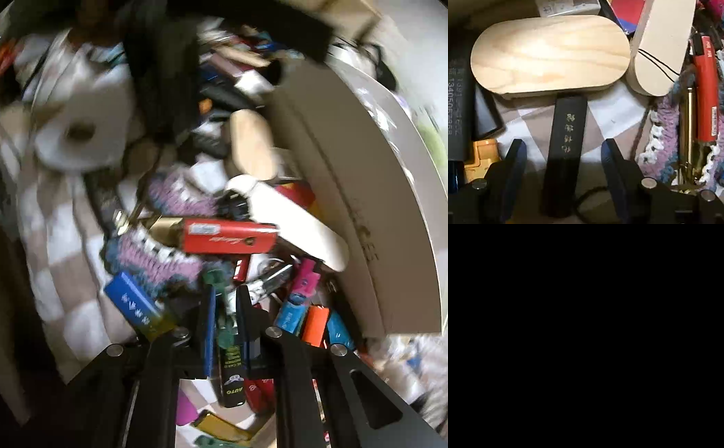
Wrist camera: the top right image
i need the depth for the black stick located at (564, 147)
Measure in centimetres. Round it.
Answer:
11 cm
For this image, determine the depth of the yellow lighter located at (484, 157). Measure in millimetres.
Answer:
100 mm
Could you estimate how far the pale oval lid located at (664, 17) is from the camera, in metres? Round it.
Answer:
0.11 m
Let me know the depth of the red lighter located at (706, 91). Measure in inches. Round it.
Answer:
4 in
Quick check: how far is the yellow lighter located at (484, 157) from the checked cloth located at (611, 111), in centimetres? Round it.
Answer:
8 cm
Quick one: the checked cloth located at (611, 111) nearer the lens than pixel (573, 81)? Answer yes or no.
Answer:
no
